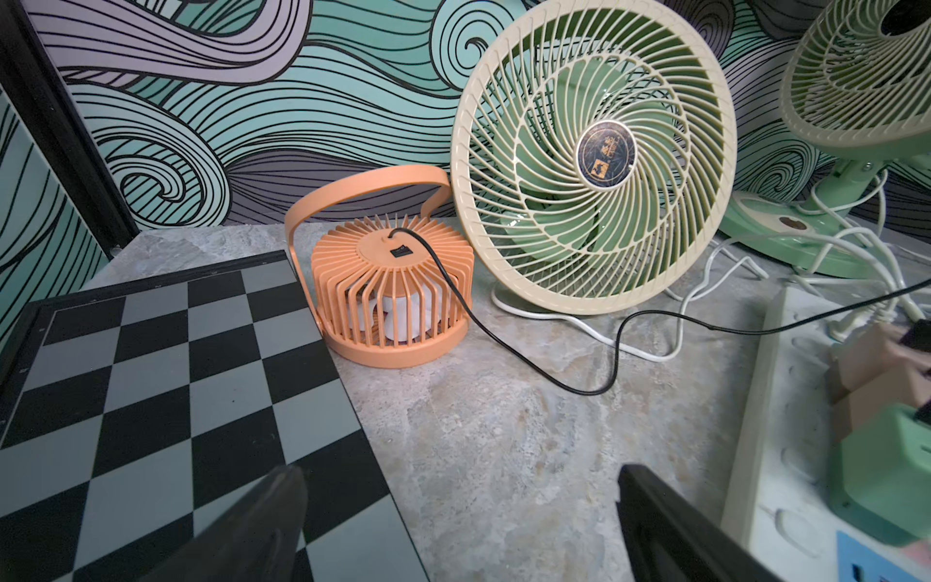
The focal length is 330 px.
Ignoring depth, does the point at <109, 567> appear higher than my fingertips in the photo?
Nope.
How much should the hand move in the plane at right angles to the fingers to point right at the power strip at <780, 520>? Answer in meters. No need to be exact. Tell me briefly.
Roughly 0.15 meters right and 0.07 meters down.
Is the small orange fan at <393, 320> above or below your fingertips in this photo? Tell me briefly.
The small orange fan at <393, 320> appears above the fingertips in the photo.
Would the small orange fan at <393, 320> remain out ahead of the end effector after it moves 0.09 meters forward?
yep
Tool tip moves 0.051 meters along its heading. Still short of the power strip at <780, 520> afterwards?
nope
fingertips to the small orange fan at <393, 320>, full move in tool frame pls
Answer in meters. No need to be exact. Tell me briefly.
You'd move 0.05 meters left, 0.03 meters down and 0.13 meters forward.
